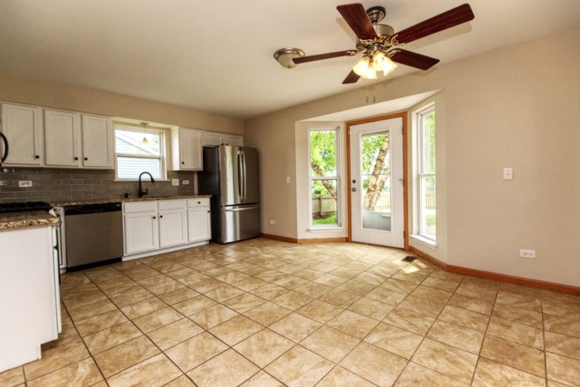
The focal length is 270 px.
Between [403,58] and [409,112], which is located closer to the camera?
[403,58]

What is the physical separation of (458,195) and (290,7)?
2640 mm

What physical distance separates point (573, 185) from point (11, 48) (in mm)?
5475

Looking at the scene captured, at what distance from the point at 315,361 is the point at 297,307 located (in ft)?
2.29

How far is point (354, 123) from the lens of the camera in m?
4.57

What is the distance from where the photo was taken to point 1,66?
2959mm

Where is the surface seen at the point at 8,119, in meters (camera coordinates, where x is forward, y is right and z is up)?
(3.16, -3.31, 0.87)

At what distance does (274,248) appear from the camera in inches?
177

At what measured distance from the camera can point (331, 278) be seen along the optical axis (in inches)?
118

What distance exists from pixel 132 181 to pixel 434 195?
457cm

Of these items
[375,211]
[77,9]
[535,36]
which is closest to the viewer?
[77,9]

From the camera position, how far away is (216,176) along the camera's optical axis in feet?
15.7

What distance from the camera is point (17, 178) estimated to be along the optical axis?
11.1ft

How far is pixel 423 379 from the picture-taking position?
146 centimetres

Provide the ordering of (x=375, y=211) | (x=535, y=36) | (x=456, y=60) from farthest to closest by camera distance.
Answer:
(x=375, y=211) → (x=456, y=60) → (x=535, y=36)

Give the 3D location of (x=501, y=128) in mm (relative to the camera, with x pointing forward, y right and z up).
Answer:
(2795, 2203, 681)

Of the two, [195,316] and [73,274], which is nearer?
[195,316]

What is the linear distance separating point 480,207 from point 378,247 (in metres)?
1.69

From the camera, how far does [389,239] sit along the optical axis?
14.1 ft

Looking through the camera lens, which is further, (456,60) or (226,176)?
(226,176)

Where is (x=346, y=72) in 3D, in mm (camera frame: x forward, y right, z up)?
(3322, 702, 1496)

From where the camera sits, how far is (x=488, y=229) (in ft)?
9.59

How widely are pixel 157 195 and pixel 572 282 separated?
5413mm
